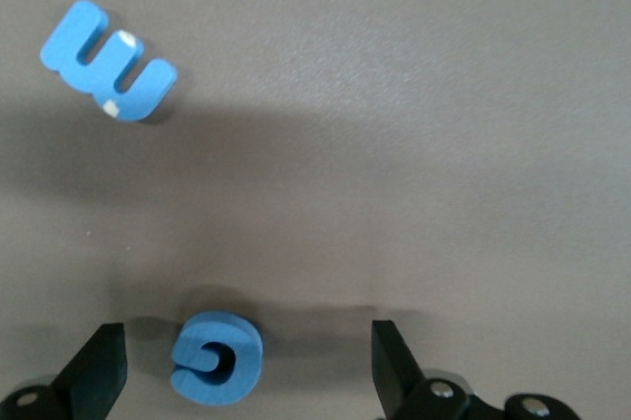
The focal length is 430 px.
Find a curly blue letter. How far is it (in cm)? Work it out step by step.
Location: (215, 354)
Edge pixels: (215, 406), (219, 312)
Span in the image = √((219 − 215)² + (406 − 312)²) = 94 px
Physical span ≈ 3.3 cm
Depth = focal length × physical span / span in the image = 430 × 3.3 / 94 = 15.1 cm
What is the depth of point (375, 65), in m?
0.142
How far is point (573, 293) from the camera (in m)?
0.157
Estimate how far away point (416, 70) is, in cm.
14.3
